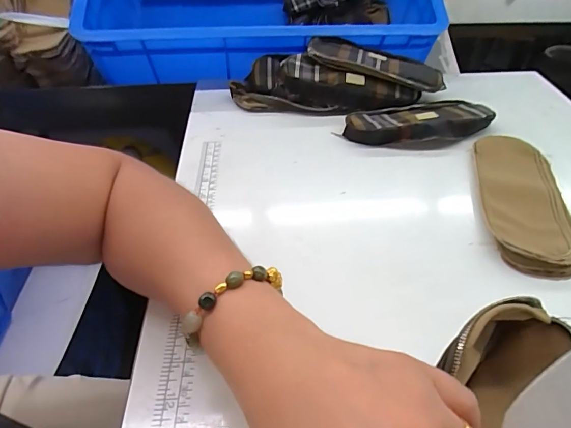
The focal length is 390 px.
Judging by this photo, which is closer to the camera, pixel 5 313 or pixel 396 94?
pixel 396 94

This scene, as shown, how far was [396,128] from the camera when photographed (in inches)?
18.09

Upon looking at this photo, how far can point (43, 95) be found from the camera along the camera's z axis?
58.9 centimetres

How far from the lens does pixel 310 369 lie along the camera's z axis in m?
0.194

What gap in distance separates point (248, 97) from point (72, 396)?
1.330ft

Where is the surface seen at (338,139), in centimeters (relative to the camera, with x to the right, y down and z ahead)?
(6.6, -9.3, 48.3)

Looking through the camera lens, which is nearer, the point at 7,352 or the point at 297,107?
the point at 297,107

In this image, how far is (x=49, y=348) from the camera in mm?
701

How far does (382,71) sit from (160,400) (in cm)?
45.1

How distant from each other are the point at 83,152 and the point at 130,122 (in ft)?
1.180

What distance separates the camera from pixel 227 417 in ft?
0.825

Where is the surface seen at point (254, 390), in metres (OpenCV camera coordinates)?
(-0.016, 0.089, 0.197)

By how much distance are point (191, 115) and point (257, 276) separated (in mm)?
347

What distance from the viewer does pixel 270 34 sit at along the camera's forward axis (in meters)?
0.536

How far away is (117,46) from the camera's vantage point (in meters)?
0.531

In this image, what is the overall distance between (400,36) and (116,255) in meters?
0.484

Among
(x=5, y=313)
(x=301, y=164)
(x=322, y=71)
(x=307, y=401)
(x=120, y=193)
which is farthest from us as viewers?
(x=5, y=313)

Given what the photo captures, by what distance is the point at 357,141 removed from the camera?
1.562 ft

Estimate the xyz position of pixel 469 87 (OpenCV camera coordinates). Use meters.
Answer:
(0.279, -0.191, 0.590)

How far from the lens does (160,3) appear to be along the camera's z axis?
31.10 inches

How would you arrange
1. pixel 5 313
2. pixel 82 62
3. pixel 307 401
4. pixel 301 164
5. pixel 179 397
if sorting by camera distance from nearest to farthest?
pixel 307 401
pixel 179 397
pixel 301 164
pixel 82 62
pixel 5 313

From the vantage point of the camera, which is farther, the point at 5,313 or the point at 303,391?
the point at 5,313

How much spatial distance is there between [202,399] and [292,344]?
0.321 feet
